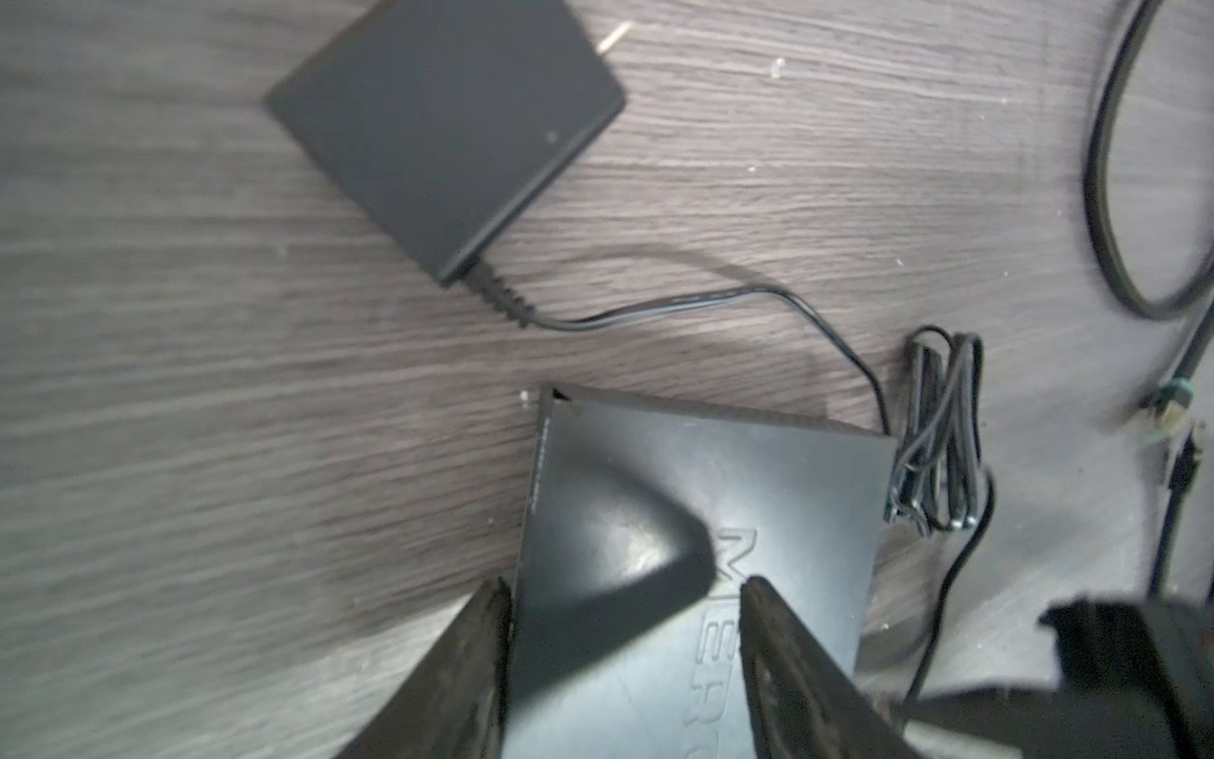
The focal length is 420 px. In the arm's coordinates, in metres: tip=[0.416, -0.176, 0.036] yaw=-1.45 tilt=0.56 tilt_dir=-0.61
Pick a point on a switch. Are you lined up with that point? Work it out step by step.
Switch: at (689, 525)
Spot straight below the gripper: (617, 608)
Offset right in the image ≈ 0.016 m
Offset up in the image ≈ 0.016 m
Image right, in the arm's axes = (cos(yaw), sin(yaw)) = (cos(-1.45), sin(-1.45)) = (0.121, -0.993)
Image up, in the arm's axes = (-sin(yaw), cos(yaw)) = (0.993, 0.121)
Move = offset right · image right + offset up · image up = 0.016 · (0.121, -0.993) + 0.016 · (0.993, 0.121) = (0.018, -0.014) m
Goal = tip + move = (0.416, -0.176) + (0.018, -0.014) = (0.434, -0.190) m
Distance to move = √(0.018² + (-0.014)²) = 0.023 m
Lined up (within 0.02 m)? 0.023 ≥ 0.02, so no
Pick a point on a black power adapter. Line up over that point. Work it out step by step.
Black power adapter: at (447, 125)
Spot straight below the gripper: (617, 608)
Offset right in the image ≈ -0.033 m
Offset up in the image ≈ 0.088 m
Image right, in the arm's axes = (cos(yaw), sin(yaw)) = (cos(-1.45), sin(-1.45)) = (0.121, -0.993)
Image up, in the arm's axes = (-sin(yaw), cos(yaw)) = (0.993, 0.121)
Move = offset right · image right + offset up · image up = -0.033 · (0.121, -0.993) + 0.088 · (0.993, 0.121) = (0.083, 0.043) m
Goal = tip + move = (0.416, -0.176) + (0.083, 0.043) = (0.499, -0.133) m
Distance to move = √(0.083² + 0.043²) = 0.093 m
Lined up already (within 0.02 m)? 0.093 ≥ 0.02, so no
